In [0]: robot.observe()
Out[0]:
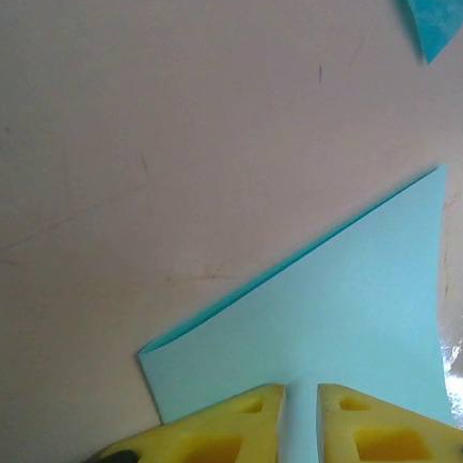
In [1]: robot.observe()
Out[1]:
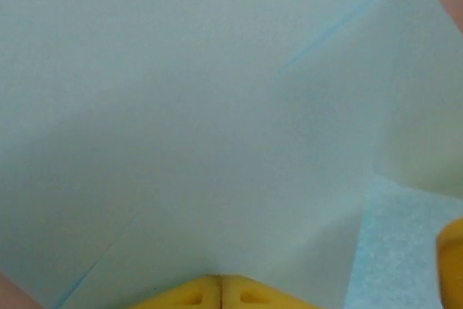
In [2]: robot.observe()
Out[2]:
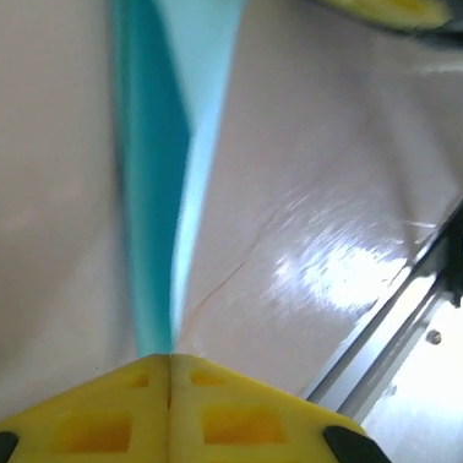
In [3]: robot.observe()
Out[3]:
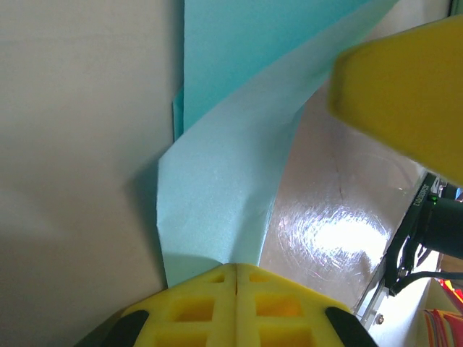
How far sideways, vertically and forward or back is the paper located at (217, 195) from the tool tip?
1 centimeter left; 3 centimeters up; 0 centimeters forward
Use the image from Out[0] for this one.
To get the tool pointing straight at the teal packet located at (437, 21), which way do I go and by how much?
3 centimeters right; 8 centimeters up
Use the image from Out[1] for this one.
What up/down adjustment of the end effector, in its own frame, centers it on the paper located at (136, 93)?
5 centimeters up
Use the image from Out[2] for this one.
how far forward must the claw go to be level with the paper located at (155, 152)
Around 4 centimeters
